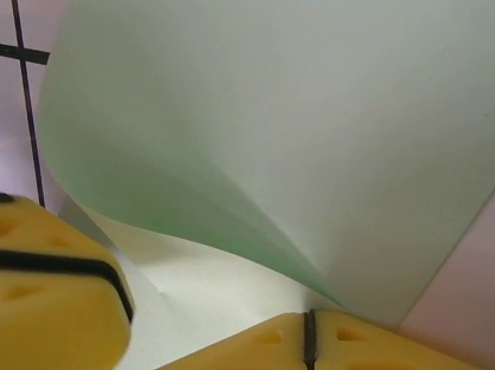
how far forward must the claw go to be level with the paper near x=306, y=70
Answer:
1.3 centimeters from the fingertips.
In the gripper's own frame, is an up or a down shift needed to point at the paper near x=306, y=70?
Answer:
Go up.
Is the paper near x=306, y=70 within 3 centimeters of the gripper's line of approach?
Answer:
No.
